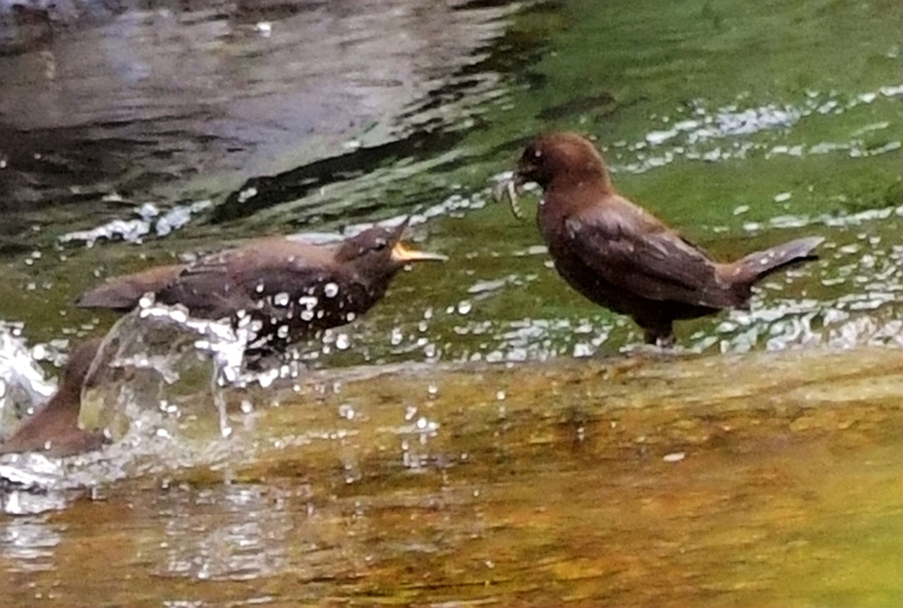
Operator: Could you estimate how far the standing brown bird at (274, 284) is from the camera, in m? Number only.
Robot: 1.419
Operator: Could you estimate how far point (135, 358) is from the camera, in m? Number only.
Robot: 1.428
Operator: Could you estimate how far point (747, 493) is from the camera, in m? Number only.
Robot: 1.212
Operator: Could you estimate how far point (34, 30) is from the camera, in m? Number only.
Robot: 1.646
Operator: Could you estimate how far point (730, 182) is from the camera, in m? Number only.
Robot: 1.530
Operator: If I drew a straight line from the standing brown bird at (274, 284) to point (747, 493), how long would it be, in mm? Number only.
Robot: 335
